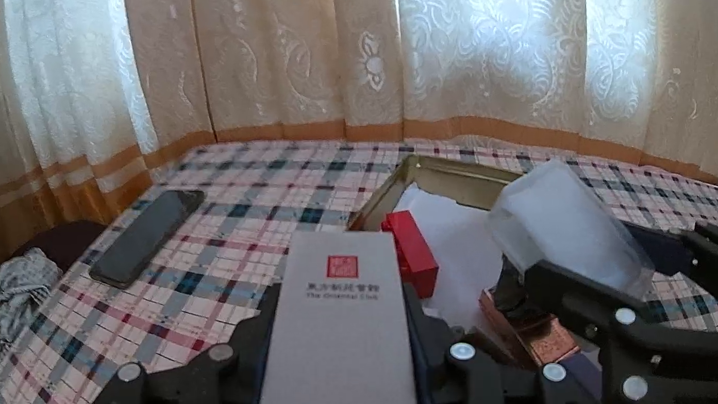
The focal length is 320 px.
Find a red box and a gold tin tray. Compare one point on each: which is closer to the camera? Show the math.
Red box: at (413, 247), depth ~ 20.8 cm
Gold tin tray: at (460, 170), depth ~ 28.2 cm
Compare the depths: 20.8 < 28.2
Closer to the camera: red box
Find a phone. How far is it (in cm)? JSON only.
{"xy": [150, 237], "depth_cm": 28.9}
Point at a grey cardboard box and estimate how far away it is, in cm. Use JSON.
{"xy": [346, 355], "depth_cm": 8.0}
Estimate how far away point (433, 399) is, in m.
0.065
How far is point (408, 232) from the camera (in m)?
0.221
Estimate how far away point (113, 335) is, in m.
0.193
